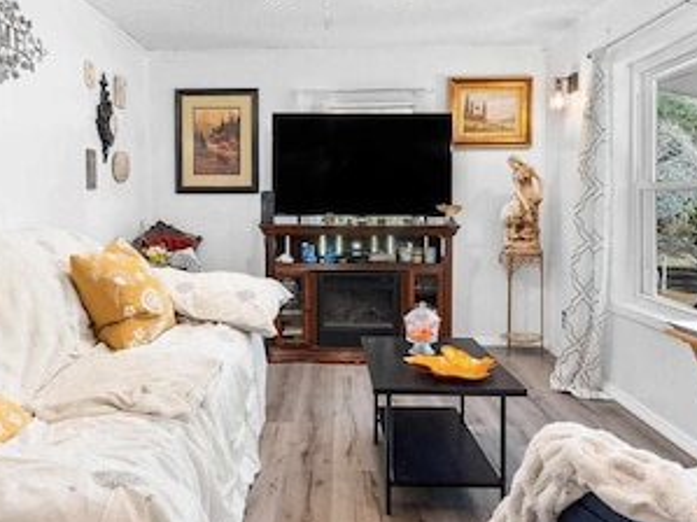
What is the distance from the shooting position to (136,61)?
472 centimetres

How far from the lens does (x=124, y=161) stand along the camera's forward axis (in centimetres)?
450

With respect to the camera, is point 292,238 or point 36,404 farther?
point 292,238

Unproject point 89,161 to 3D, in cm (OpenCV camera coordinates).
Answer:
(-160, -62, 388)

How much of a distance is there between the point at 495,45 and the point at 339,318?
241 centimetres

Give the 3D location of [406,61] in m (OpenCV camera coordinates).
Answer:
(0.45, -1.58, 4.95)

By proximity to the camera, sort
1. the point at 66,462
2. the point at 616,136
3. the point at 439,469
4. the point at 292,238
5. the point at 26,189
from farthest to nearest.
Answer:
the point at 292,238, the point at 616,136, the point at 26,189, the point at 439,469, the point at 66,462

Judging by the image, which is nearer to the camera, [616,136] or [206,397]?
[206,397]

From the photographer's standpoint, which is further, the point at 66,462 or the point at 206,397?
the point at 206,397

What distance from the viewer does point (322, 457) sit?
2.97 m

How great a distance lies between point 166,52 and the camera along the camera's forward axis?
4.95 m

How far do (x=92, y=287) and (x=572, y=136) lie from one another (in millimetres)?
3374

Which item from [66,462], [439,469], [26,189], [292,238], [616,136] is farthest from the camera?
[292,238]

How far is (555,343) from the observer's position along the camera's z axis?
4.91 m

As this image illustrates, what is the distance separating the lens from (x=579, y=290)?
4033 mm

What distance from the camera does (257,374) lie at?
3241 millimetres

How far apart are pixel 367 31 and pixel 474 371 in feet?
9.24

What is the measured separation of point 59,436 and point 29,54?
2193mm

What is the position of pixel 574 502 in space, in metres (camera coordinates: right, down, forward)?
(0.43, 0.46, 1.34)

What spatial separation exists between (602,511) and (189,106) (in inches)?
175

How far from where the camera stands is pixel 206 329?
2914 millimetres

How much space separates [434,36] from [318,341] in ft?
7.79

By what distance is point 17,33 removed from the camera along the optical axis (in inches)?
115
